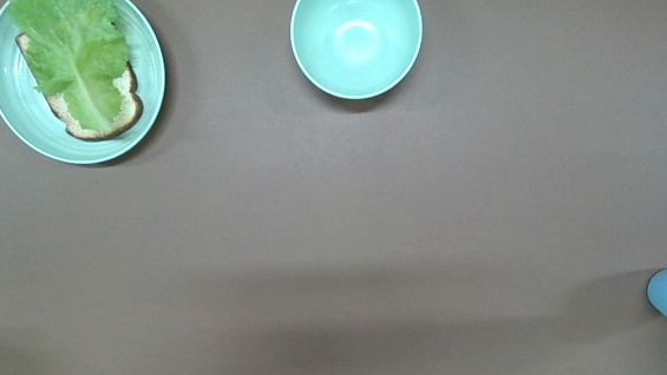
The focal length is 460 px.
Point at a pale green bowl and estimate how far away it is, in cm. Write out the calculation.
Pixel: (355, 19)
Edge pixels: (291, 30), (422, 30)
Apparent size = 422 - 291 = 131 px
True size ~ 13.6 cm
Distance from the camera = focal length * true size / apparent size = 460 * 13.6 / 131 = 47.8 cm
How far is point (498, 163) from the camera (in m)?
0.535
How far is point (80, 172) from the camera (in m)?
0.545
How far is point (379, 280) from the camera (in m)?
0.560
